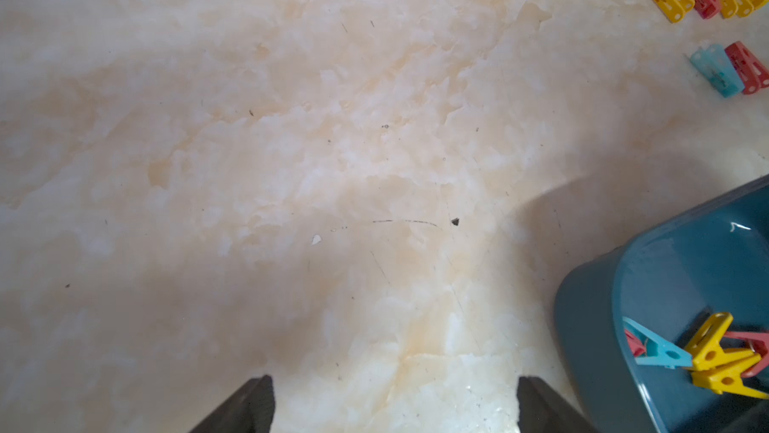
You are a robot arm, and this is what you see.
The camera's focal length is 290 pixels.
the yellow A-shaped plastic clothespin near <710, 355> horizontal side vs hand ... Right
the yellow A-shaped plastic clothespin near <710, 355> z distance from camera ... 20.7 cm
